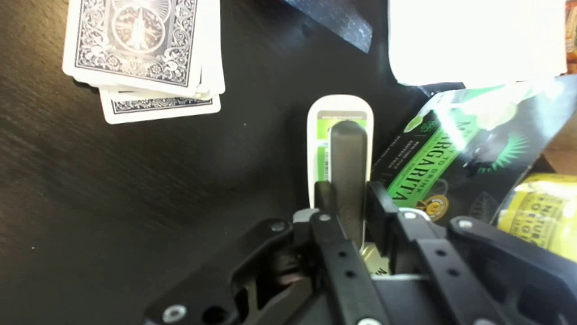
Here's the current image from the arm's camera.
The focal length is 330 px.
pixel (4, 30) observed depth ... 162 millimeters.
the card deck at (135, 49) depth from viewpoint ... 171 millimeters.
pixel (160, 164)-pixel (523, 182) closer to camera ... Pixel (523, 182).
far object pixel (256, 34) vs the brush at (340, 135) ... Pixel (256, 34).
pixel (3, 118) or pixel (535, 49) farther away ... Pixel (535, 49).
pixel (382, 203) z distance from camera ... 142 millimeters.
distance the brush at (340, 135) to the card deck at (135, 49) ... 114 millimeters.
